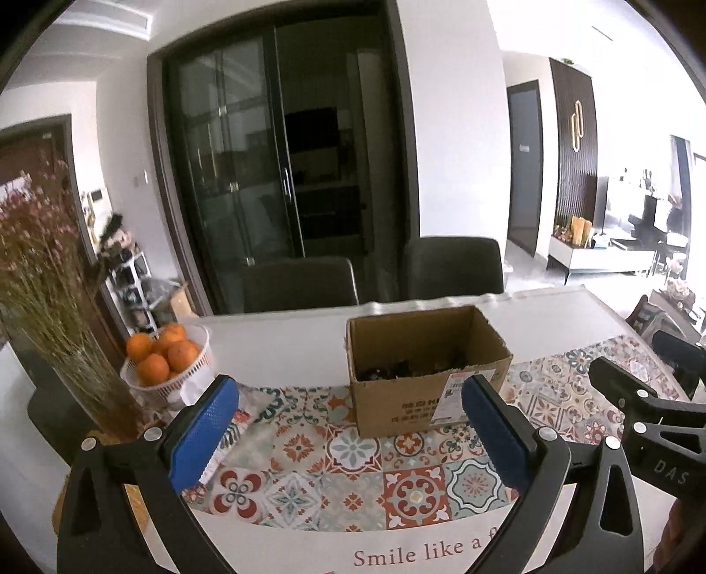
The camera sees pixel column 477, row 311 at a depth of 444 millimetres.
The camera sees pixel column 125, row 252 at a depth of 1354 millimetres.
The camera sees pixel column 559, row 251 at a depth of 2122 millimetres.
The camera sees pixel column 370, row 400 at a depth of 357 millimetres.
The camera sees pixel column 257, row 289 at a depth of 844 millimetres.
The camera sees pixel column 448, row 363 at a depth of 518 millimetres.
